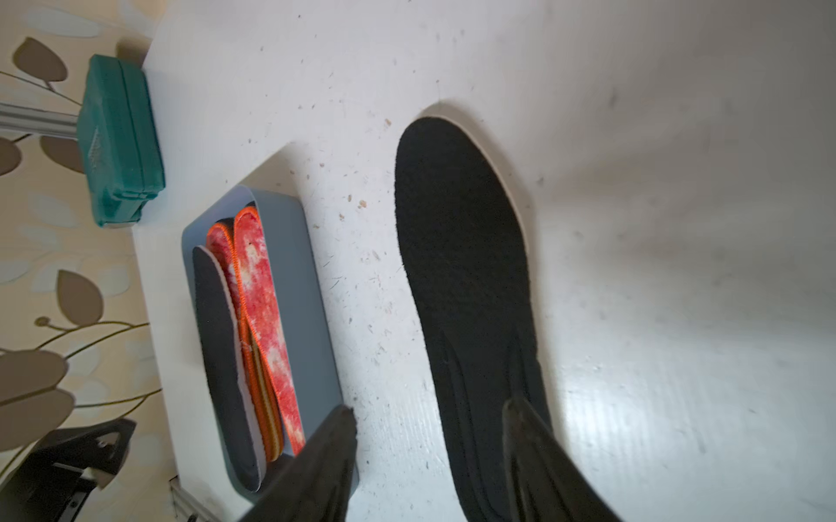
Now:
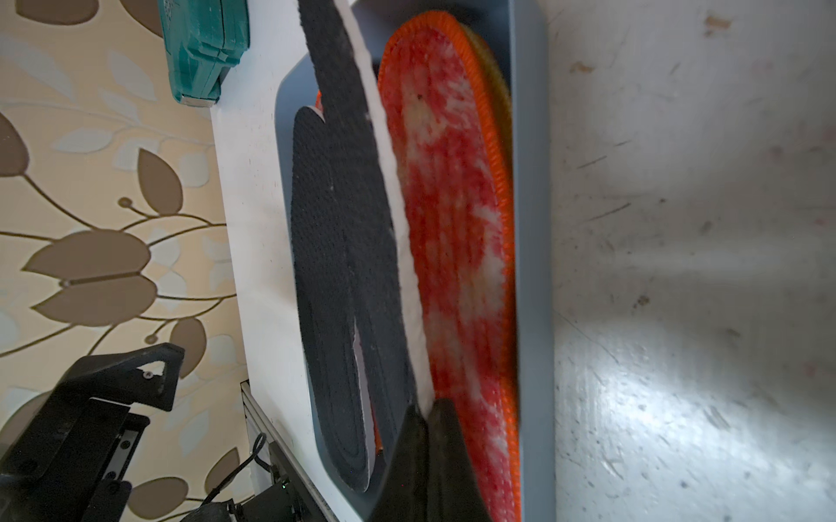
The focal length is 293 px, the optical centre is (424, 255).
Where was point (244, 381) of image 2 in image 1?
[173, 478]
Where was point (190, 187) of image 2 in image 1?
[111, 296]
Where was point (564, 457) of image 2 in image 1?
hidden
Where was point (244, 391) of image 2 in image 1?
[173, 488]
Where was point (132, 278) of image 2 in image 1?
[47, 393]
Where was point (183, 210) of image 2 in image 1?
[103, 318]
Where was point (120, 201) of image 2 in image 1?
[37, 321]
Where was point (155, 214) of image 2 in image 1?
[74, 326]
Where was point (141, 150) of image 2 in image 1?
[60, 271]
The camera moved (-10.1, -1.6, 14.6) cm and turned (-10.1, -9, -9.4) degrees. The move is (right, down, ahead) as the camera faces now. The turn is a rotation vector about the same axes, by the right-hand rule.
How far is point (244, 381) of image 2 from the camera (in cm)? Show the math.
Same point in image 1: (173, 478)
Lens distortion: small, but non-square pixels can throw off triangulation
Depth by eye ~ 66.9 cm
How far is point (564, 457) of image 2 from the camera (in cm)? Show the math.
Same point in image 1: hidden, so can't triangulate
Depth by eye ~ 12.8 cm
